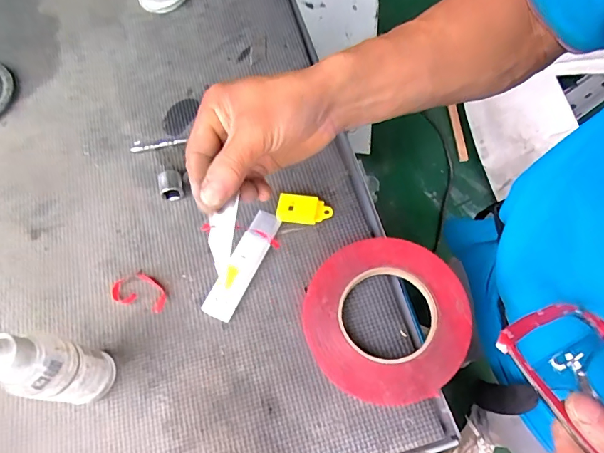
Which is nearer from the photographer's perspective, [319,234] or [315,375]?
[315,375]

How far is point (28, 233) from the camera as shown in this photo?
0.445 meters

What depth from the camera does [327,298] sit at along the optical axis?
14.78 inches

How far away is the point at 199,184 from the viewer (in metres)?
0.322

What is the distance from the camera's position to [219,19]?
54.7 cm

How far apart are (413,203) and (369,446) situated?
127.1 cm

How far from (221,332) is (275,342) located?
1.87 inches

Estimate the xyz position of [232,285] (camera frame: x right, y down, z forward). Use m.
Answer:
(-0.059, 0.051, 0.387)

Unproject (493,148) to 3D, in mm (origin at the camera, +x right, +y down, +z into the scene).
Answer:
(641, -261, 1439)

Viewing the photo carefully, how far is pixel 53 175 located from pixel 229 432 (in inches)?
12.25

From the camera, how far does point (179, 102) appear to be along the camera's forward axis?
499 mm

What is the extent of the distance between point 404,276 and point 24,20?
55.0cm

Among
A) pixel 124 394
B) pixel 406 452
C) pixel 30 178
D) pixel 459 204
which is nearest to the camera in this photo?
pixel 406 452

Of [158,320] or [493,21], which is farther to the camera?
[158,320]

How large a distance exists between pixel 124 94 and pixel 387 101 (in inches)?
12.38

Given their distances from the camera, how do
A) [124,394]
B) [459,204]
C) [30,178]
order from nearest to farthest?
[124,394], [30,178], [459,204]

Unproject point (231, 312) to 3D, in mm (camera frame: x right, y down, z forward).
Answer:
(-60, 74, 389)

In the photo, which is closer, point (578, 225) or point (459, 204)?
point (578, 225)

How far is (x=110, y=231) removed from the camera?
438mm

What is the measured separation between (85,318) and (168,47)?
1.068 feet

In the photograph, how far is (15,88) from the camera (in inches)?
20.28

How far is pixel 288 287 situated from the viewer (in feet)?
1.297

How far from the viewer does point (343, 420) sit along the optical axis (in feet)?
1.128
